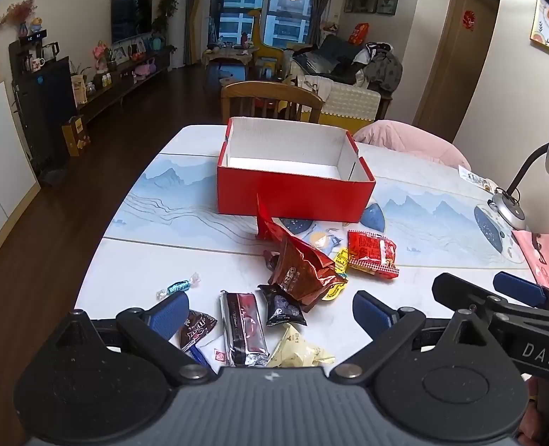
<question>Tell me the distance from the viewpoint to the spot at (206, 88). (Unit: m) Answer in a sentence.</question>
<answer>The z-distance from the camera to the spot at (206, 88) is 3.23m.</answer>
<question>What's the distance from my viewpoint to the spot at (359, 302)? (Unit: m) Answer in a sentence.</question>
<answer>The spot at (359, 302) appears at a camera distance of 0.12m.</answer>
<question>Find the depth of the spot at (210, 157). (Unit: m) Answer in a sentence.</question>
<answer>Relative to the camera, the spot at (210, 157) sits at a depth of 0.64m.</answer>
<question>How far is the spot at (436, 119) away from the spot at (49, 151)? (Unit: m) Answer in a sentence.</question>
<answer>Measured in 3D, the distance from the spot at (436, 119) to the spot at (49, 151) is 3.63m.</answer>
<question>How far into the scene is the spot at (158, 149), counting from the camera? (Unit: m) Answer in a sentence.</question>
<answer>From the lens, the spot at (158, 149) is about 2.02m away.</answer>
<question>How far does the camera sit from the spot at (436, 119)? (Unit: m) Answer in a sentence.</question>
<answer>The range from the camera to the spot at (436, 119) is 2.15m.</answer>
<question>what depth is the spot at (49, 151) at
(Unit: m) Answer in a sentence.</question>
<answer>Measured from the camera, the spot at (49, 151) is 1.60m away.</answer>
